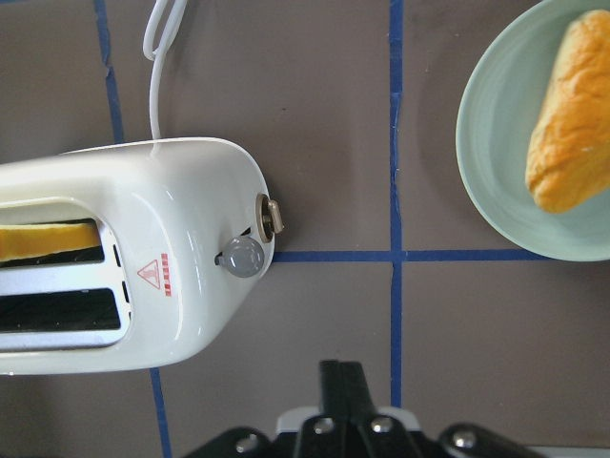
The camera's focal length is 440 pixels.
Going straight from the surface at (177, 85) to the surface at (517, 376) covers 39.8 cm.
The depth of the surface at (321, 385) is 14.2 cm.
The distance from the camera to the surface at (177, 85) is 38.0 cm.
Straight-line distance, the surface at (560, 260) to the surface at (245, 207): 26.7 cm.
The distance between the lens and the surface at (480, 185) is 35.1 cm.
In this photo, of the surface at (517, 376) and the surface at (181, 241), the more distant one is the surface at (517, 376).
